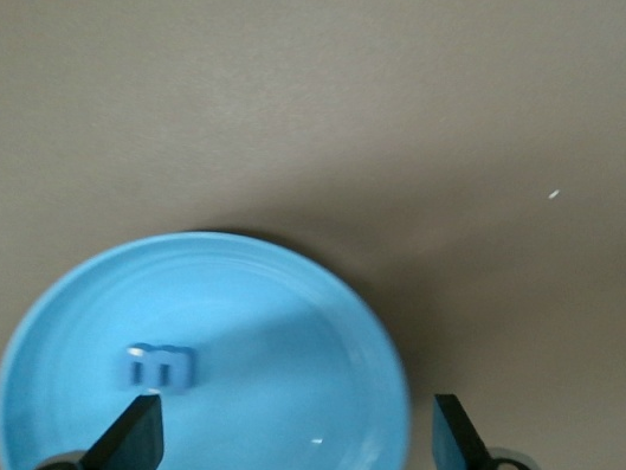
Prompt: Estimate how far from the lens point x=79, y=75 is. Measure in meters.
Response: 0.219 meters.

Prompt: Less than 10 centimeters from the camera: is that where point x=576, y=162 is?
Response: No.

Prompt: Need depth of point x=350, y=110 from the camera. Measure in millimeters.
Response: 224 millimeters.

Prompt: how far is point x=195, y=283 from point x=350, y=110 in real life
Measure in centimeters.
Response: 11.4 centimeters.

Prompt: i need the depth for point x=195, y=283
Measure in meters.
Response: 0.228 meters.

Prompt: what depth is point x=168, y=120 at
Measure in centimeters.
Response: 22.3 centimeters.

